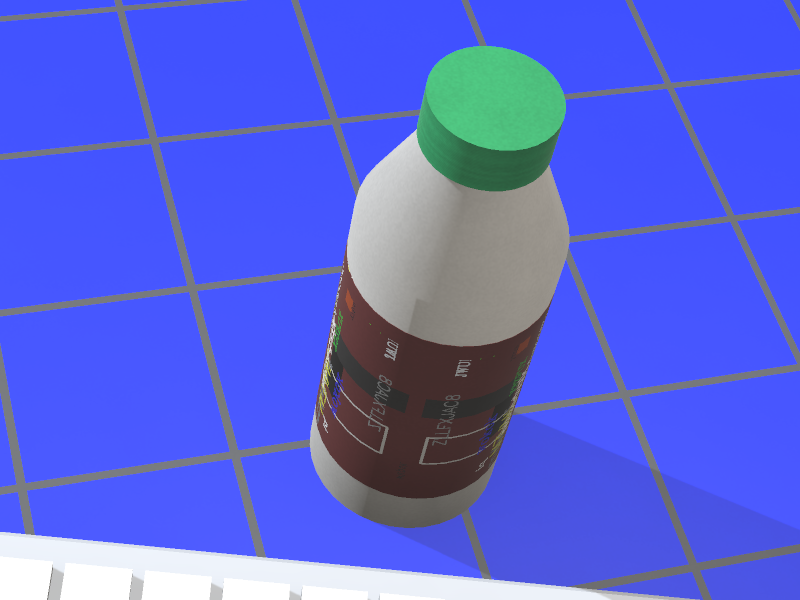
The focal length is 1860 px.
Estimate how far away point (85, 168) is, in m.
0.542
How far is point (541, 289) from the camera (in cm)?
41.6
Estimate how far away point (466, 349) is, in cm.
42.2
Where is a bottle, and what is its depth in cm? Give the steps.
Position in the image: (443, 293)
Edges: (345, 253), (544, 319)
Span in pixels = sqrt((544 - 345)**2 + (319 - 253)**2) = 210 px
Real span ~ 4.8 cm
Depth = focal length * real span / span in pixels = 1860 * 4.8 / 210 = 42.5 cm
